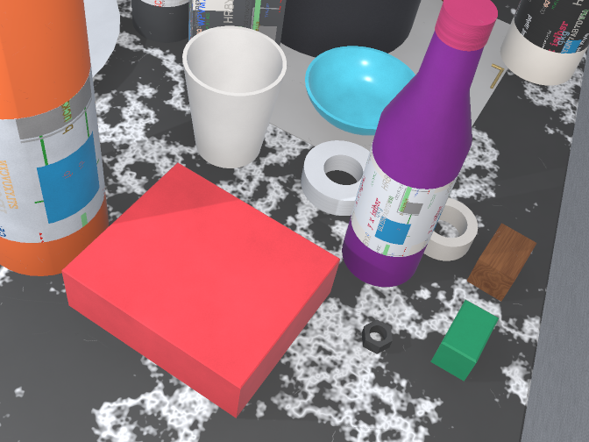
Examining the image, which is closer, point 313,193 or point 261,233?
point 261,233

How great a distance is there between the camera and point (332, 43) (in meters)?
0.70

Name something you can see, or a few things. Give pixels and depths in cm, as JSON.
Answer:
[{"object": "nut", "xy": [379, 330], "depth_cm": 54.2}, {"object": "box", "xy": [202, 286], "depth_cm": 49.9}, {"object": "block", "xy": [501, 262], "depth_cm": 56.0}]

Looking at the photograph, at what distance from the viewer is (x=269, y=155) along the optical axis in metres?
0.64

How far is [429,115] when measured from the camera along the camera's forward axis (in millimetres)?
445

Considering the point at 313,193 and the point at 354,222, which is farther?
the point at 313,193

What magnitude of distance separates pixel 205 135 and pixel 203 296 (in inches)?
6.01

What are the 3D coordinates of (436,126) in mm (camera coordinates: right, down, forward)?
(83, -55, 448)

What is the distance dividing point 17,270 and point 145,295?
0.362 ft

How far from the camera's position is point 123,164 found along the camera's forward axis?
0.61 meters

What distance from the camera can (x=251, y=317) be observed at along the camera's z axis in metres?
0.49

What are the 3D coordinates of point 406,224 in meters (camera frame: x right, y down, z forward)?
(0.075, 0.003, 0.509)

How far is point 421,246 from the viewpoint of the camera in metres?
0.54

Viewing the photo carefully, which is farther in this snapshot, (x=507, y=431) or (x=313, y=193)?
(x=313, y=193)

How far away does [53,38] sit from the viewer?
39.5 centimetres

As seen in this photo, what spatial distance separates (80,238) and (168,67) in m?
0.22

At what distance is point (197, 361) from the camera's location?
18.45 inches
